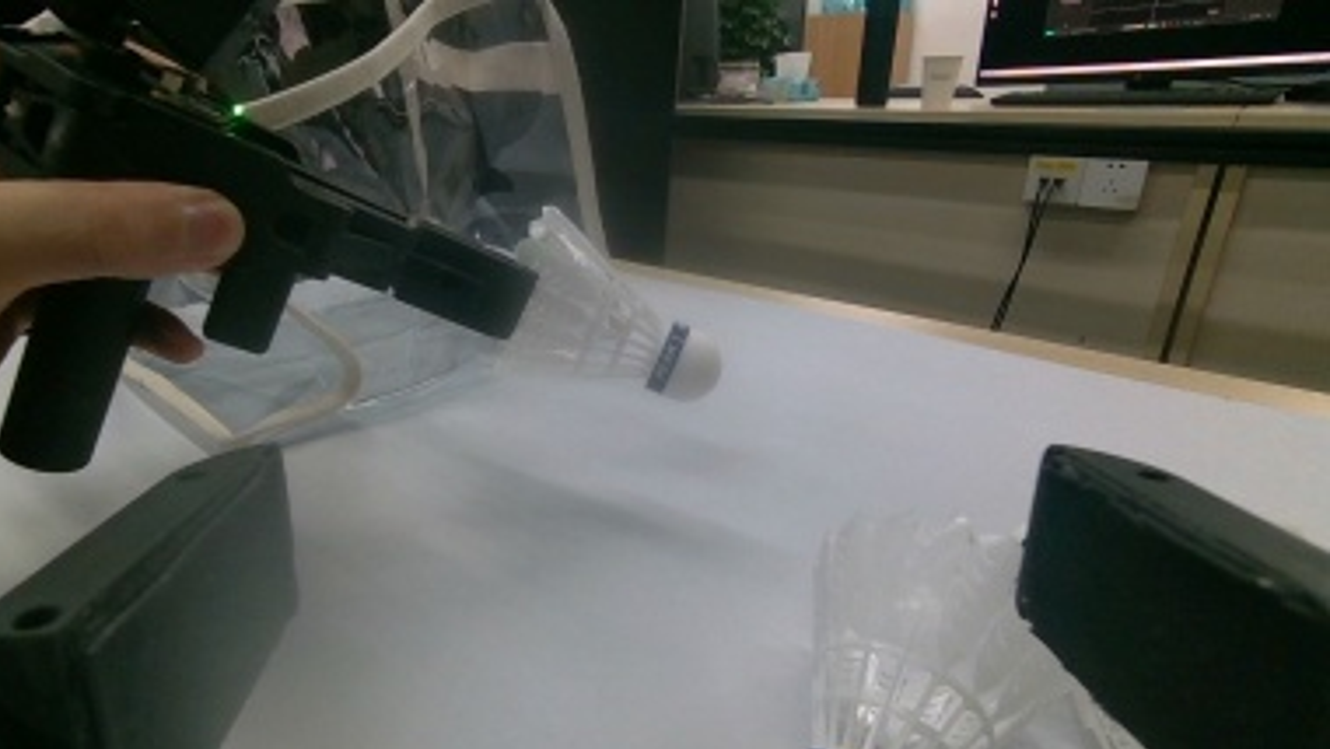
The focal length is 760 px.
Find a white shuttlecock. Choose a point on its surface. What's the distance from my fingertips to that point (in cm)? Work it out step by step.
Where the fingertips would meet: at (647, 463), depth ≈ 11.2 cm
White shuttlecock: at (936, 670), depth ≈ 15.9 cm
Ahead = object depth − fingertip depth = 15.9 − 11.2 = 4.7 cm
Right of the fingertips ≈ 6.4 cm
Down from the fingertips ≈ 4.6 cm
Straight-line distance = √(ahead² + right² + down²) = √(4.7² + 6.4² + 4.6²) = 9.2 cm
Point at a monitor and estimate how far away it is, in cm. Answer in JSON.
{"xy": [1142, 43], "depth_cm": 136.1}
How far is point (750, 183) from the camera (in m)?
1.627
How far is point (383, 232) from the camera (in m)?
0.205
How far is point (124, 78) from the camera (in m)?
0.177
